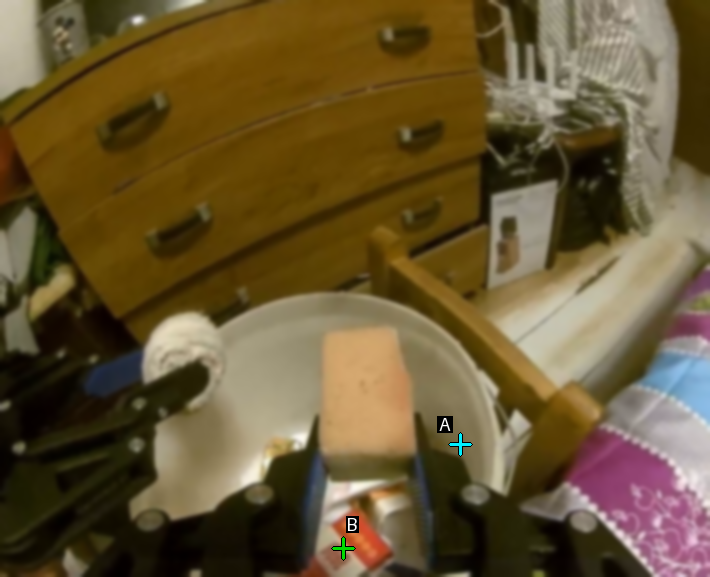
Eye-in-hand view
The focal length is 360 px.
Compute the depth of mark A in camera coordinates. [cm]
21.9 centimetres.
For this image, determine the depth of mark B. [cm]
24.2 centimetres.
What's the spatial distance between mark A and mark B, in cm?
13.7 centimetres.
